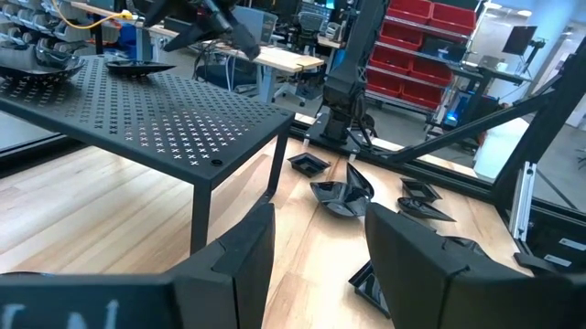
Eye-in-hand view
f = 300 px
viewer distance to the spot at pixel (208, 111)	34 centimeters
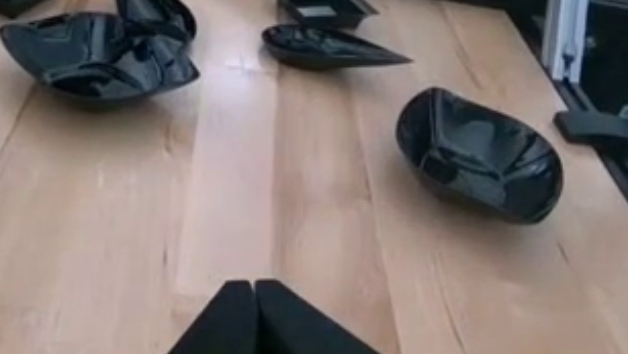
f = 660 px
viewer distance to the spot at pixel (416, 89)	45 centimeters
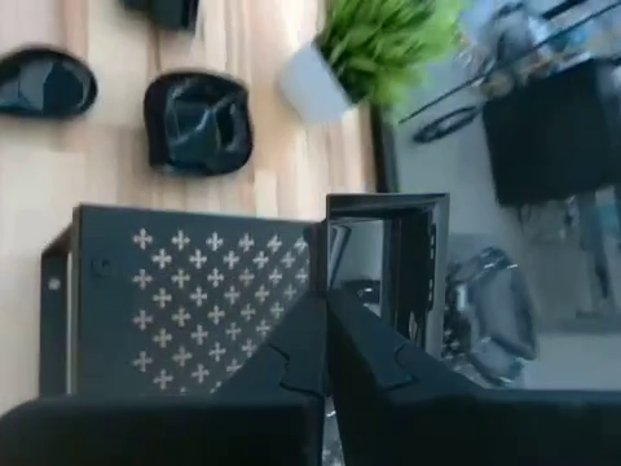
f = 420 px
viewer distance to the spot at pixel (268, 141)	38 centimeters
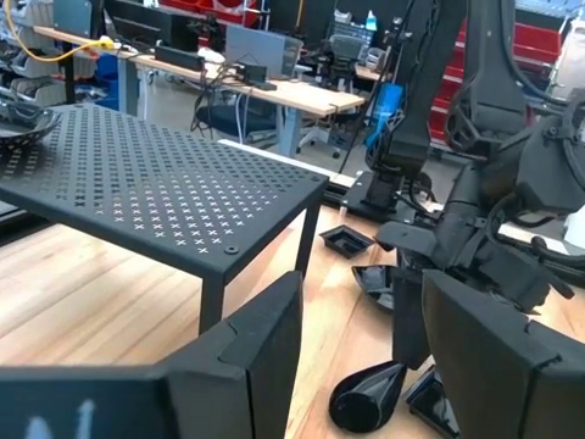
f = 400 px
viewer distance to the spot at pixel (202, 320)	26 centimeters
